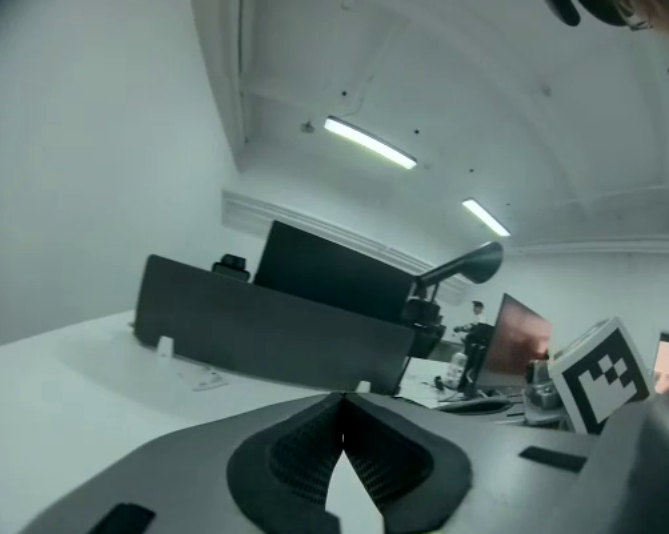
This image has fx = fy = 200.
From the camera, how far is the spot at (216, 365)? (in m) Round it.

0.45 m

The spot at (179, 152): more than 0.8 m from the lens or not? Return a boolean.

true

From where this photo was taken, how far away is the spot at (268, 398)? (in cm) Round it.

41 cm

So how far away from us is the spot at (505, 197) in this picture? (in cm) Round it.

280 cm

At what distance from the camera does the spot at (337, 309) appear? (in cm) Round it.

54 cm

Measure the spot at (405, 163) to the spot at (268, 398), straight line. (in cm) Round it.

279 cm

